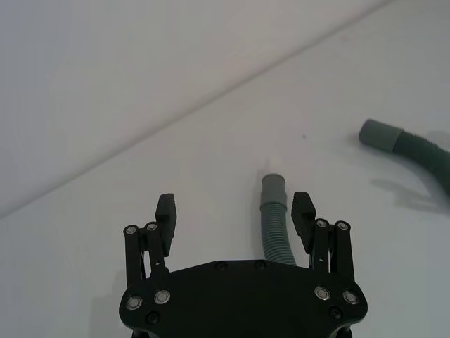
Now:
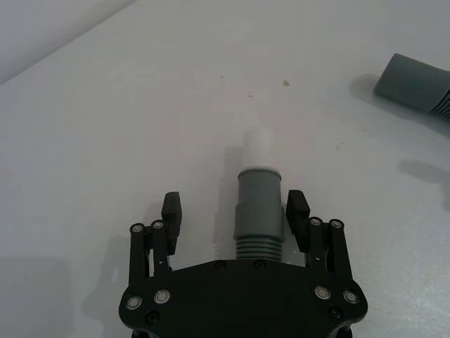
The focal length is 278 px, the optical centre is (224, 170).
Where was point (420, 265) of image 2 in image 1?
[363, 240]
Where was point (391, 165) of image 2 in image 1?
[357, 192]
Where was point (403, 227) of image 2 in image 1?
[357, 221]
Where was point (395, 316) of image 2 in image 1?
hidden
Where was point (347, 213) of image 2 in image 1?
[326, 212]
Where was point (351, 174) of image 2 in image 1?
[332, 195]
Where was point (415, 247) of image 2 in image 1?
[361, 231]
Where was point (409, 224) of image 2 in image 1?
[360, 220]
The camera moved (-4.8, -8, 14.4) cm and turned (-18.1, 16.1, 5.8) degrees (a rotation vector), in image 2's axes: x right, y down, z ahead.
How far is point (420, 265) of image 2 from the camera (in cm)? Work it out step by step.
Same point in image 1: (363, 240)
Lens distortion: small
Without the rotation = (363, 240) rotated by (18.1, -16.1, -5.8) degrees = (275, 139)
Shift in x = 275 - 420 = -145 px
Pixels from centre = 275 - 224 = 51 px
Depth = (focal length · move right - pixels from centre · move ahead) / shift = (278 · (-4.8) - 51 · 14.4) / (-145) = (-1334.4 - 734.4) / (-145) = -2068.8 / (-145) = 14.3 cm
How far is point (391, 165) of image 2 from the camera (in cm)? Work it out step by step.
Same point in image 1: (357, 192)
Lens distortion: small
Without the rotation = (357, 192) rotated by (18.1, -16.1, -5.8) degrees = (270, 95)
Shift in x = 270 - 391 = -121 px
Pixels from centre = 270 - 224 = 46 px
Depth = (focal length · move right - pixels from centre · move ahead) / shift = (278 · (-4.8) - 46 · 14.4) / (-121) = (-1334.4 - 662.4) / (-121) = -1996.8 / (-121) = 16.5 cm
